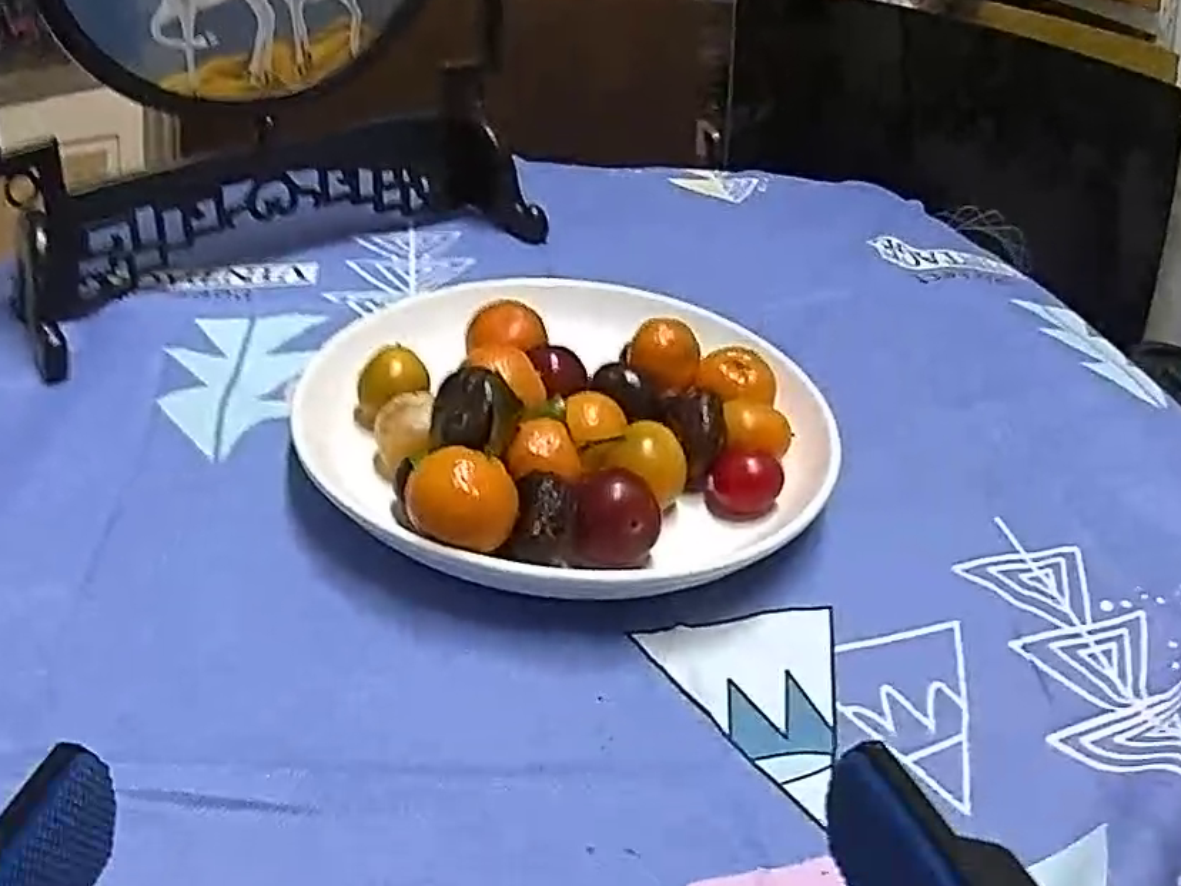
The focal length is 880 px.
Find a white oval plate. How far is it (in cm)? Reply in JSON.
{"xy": [588, 314], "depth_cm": 50.3}
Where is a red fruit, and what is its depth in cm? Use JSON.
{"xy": [746, 481], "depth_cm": 37.1}
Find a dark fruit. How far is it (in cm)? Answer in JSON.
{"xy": [619, 520], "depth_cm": 33.5}
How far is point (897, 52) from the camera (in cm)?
116.1
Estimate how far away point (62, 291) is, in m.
0.541
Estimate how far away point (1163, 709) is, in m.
0.284
